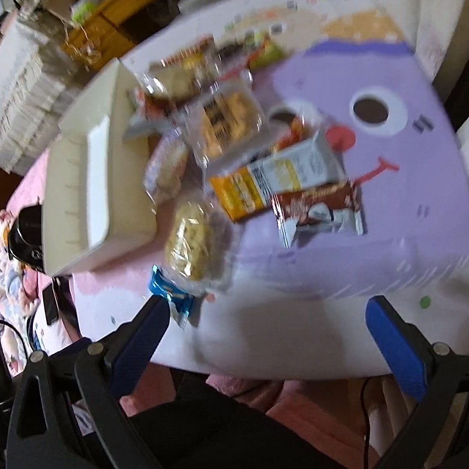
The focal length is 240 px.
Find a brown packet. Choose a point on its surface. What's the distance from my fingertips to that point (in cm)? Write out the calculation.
Where the fingertips would meet: pixel (269, 295), depth ≈ 12.9 cm
Brown packet: pixel (329, 207), depth ≈ 22.3 cm
Forward = object depth - fingertip depth = 22.3 - 12.9 = 9.4 cm
Right of the fingertips ≈ 5.7 cm
Down from the fingertips ≈ -5.6 cm
Total distance = √(forward² + right² + down²) = √(9.4² + 5.7² + (-5.6)²) = 12.3 cm
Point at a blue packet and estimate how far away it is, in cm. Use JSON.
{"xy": [180, 300], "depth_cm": 26.4}
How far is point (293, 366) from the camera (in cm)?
22.0
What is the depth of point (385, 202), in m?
0.21
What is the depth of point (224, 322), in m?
0.25
